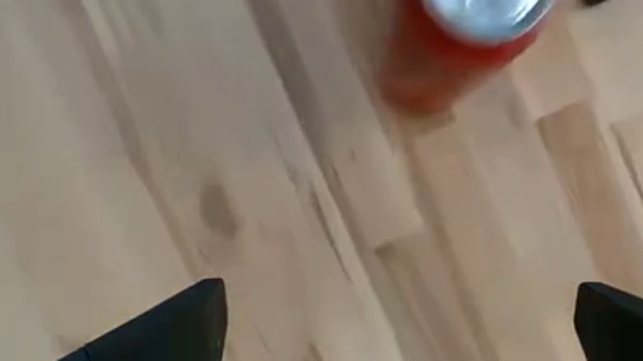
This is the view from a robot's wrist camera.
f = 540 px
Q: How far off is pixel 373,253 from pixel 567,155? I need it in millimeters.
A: 135 millimeters.
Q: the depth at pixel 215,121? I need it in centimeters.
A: 32.3 centimeters.
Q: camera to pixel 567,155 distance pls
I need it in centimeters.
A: 32.0 centimeters.
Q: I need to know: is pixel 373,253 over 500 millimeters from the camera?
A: No.
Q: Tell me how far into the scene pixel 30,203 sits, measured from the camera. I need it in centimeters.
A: 32.1 centimeters.
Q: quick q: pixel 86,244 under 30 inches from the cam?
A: Yes.
